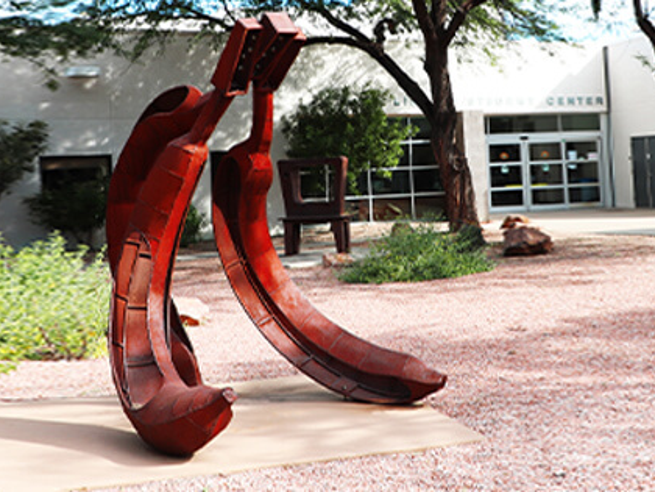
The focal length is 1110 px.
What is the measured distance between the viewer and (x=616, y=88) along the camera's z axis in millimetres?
25905

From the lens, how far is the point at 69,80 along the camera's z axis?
19617mm

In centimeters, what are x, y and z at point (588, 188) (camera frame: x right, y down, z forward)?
(649, -143, 2725)

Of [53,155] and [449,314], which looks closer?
[449,314]

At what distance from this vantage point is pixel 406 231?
42.7ft

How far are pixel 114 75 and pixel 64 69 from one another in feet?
2.96

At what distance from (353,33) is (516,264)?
206 inches

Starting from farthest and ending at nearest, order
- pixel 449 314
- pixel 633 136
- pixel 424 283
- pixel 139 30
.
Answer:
pixel 633 136 → pixel 139 30 → pixel 424 283 → pixel 449 314

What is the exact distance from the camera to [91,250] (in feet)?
63.4

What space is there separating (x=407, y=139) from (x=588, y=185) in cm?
554

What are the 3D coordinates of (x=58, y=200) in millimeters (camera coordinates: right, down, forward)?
(-4494, -757, 18725)

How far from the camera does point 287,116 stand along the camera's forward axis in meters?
21.4

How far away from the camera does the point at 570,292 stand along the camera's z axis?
10138mm

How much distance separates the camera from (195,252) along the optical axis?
18.1 m

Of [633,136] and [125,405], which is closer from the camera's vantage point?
[125,405]

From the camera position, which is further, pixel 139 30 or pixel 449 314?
pixel 139 30

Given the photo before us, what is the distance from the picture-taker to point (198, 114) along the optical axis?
482 cm

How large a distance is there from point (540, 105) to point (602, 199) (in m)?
3.61

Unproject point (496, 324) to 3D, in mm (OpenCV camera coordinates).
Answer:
(1271, 585, 8261)

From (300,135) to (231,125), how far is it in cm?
129

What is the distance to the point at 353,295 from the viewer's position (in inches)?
429

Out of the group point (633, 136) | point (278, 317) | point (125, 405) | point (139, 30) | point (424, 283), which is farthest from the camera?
point (633, 136)

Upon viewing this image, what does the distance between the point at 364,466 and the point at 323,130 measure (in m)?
16.6
